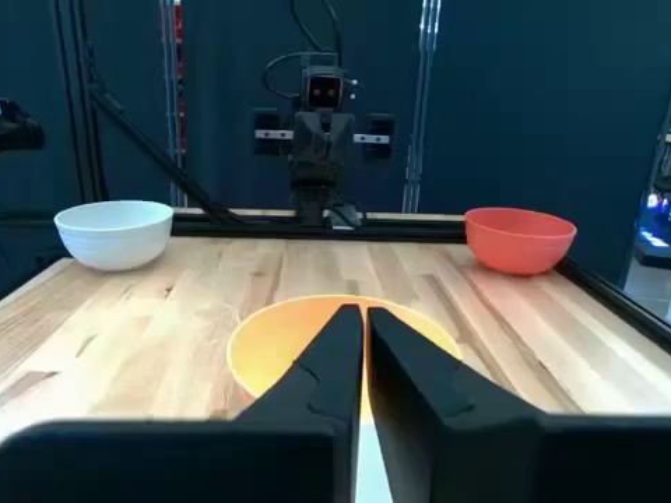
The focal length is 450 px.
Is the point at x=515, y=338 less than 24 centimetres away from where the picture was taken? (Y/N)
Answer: N.
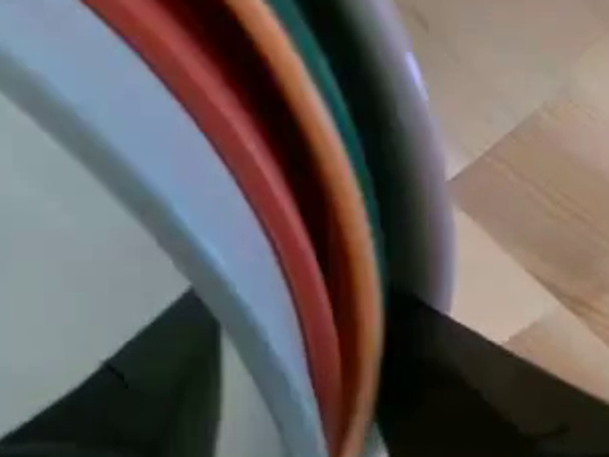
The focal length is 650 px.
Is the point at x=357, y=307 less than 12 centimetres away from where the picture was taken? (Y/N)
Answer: Y.
